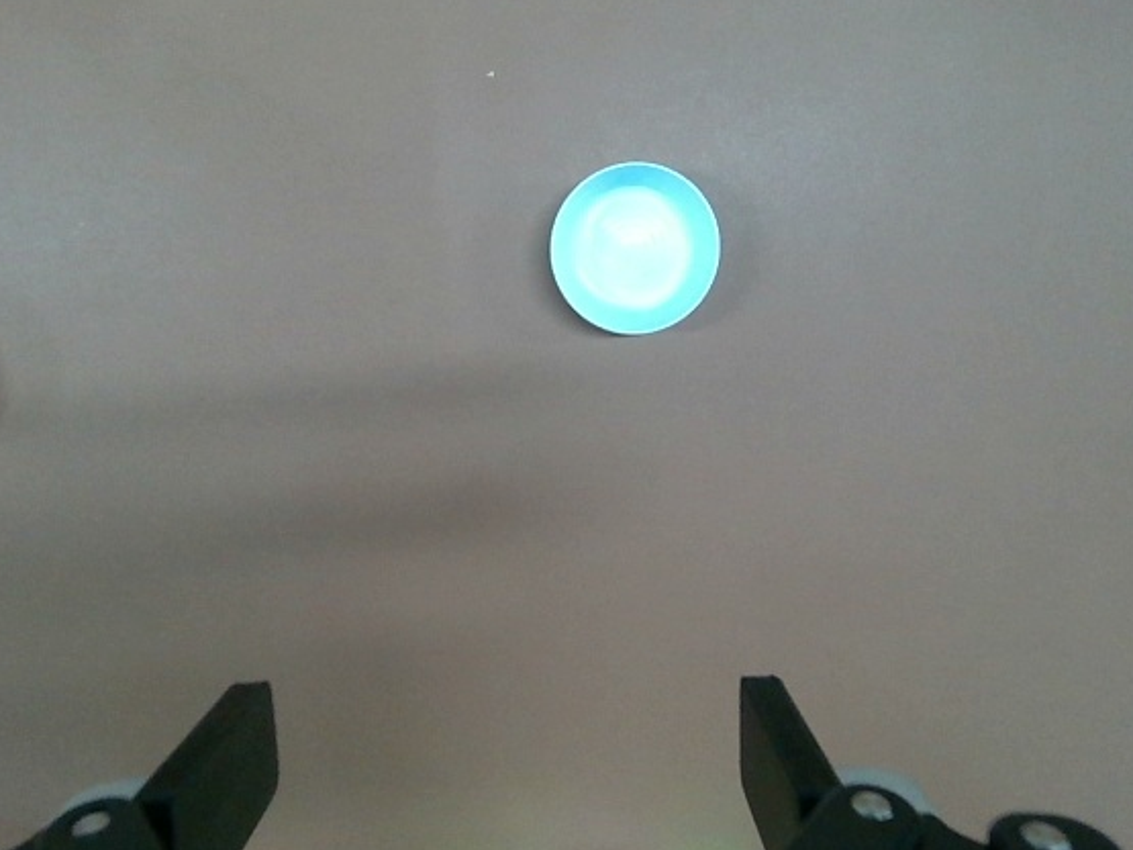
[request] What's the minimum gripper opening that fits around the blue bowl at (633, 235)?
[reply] That'd be about 122 mm.
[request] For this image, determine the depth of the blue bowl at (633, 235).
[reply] I'd say 593 mm.
